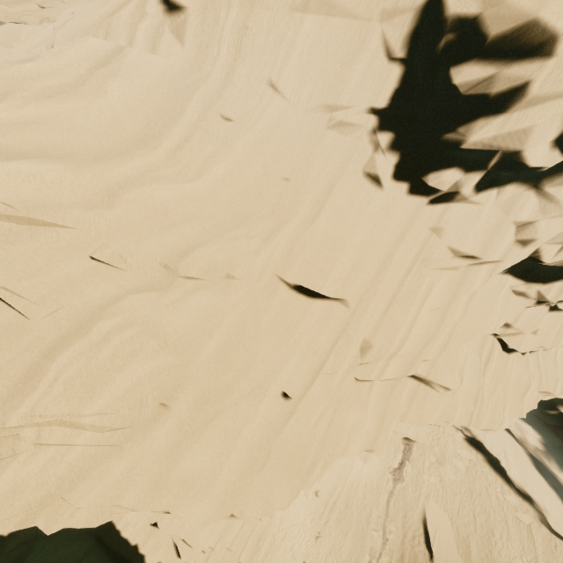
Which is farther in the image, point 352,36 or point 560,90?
point 352,36

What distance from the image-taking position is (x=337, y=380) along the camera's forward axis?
8.18 m

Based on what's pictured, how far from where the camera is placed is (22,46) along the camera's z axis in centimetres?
1164

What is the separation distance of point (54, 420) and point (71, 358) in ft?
3.39

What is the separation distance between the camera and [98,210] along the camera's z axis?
5.33 metres

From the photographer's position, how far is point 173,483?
5.57 m

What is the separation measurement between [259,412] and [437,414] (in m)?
6.38

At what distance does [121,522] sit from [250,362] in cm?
1801

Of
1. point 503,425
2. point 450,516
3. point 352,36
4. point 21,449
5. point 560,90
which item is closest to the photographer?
point 21,449

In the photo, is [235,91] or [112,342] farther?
[235,91]

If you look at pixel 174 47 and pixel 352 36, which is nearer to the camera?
pixel 174 47

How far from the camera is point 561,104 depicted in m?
6.21

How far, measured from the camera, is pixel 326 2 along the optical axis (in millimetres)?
6605

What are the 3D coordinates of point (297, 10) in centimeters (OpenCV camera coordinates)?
(38, -639, 665)

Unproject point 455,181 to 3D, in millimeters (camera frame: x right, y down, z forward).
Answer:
(4783, -2749, 7750)

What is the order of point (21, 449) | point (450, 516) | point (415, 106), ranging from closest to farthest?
point (21, 449) < point (415, 106) < point (450, 516)

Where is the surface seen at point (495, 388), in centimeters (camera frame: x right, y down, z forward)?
(908, 453, 1194)

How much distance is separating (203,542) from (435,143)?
22.3 metres

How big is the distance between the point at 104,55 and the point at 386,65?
670cm

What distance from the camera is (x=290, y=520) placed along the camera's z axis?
64.3ft

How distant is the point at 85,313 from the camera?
187 inches

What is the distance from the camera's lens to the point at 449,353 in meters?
9.88

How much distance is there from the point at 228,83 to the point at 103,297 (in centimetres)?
582
